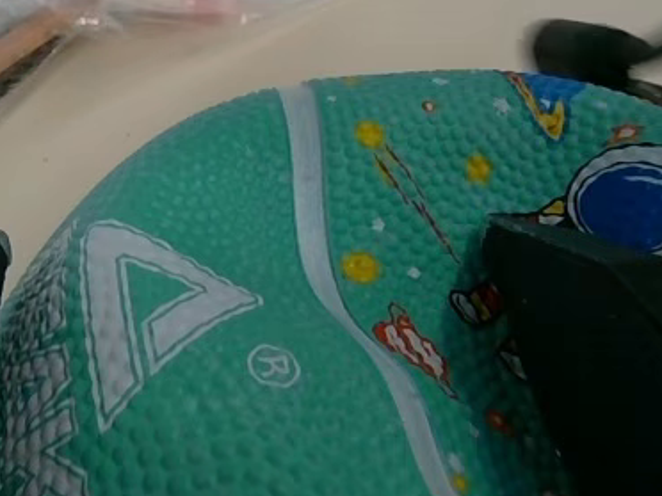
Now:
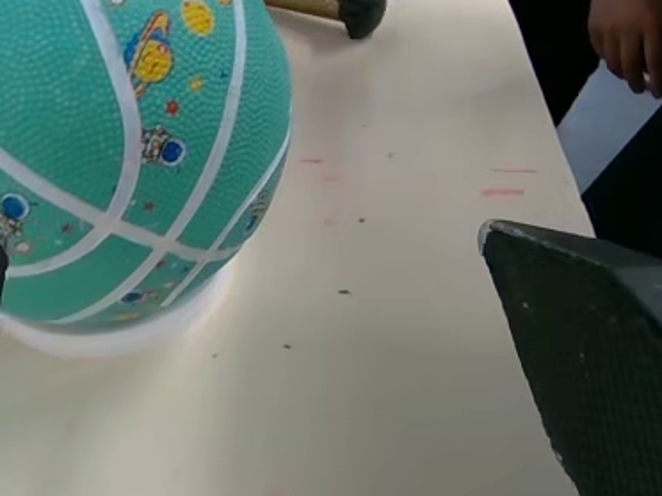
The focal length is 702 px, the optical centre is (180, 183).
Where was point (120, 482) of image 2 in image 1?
out of view
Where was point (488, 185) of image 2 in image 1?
out of view
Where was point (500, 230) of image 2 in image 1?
on the gripper
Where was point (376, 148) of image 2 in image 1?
out of view
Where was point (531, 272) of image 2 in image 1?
on the gripper
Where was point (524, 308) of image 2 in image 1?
on the gripper
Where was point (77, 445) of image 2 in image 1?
out of view
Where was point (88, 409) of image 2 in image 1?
out of view
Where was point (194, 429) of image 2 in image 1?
out of view
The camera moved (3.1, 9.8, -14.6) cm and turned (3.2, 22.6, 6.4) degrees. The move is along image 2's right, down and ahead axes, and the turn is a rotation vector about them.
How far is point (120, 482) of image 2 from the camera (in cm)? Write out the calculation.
In image 1: out of view, so can't triangulate
Depth by eye ~ 23.5 cm
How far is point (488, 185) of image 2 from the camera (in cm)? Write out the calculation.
In image 1: out of view, so can't triangulate
Depth by eye ~ 34.9 cm
